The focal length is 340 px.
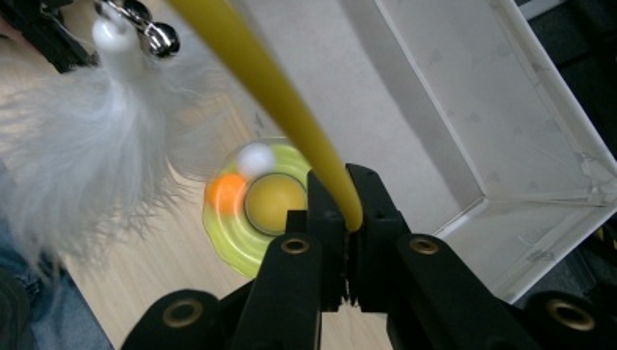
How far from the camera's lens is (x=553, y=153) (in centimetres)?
39.5

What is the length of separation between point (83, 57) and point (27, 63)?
0.081m

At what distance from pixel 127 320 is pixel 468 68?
528mm

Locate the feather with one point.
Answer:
(88, 164)

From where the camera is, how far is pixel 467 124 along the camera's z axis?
0.493 meters

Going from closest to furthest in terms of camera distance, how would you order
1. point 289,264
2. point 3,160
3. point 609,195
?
point 289,264, point 609,195, point 3,160

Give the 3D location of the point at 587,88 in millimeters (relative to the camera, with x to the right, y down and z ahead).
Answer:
(1156, -358, 1390)

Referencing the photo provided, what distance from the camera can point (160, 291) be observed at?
1.355ft

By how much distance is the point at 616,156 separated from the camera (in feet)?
4.553

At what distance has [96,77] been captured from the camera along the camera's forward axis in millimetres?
389

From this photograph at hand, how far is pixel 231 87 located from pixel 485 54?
32.3cm

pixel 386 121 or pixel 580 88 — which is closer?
pixel 386 121

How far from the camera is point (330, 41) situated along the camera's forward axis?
1.625 ft

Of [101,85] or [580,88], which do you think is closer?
[101,85]

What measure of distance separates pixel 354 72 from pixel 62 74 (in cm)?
37.0

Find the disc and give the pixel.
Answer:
(253, 211)

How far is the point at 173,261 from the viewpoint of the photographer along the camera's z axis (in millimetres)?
420

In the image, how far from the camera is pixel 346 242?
8.6 cm

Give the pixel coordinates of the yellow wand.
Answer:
(277, 93)

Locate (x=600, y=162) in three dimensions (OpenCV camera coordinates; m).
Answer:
(0.307, -0.013, 0.355)
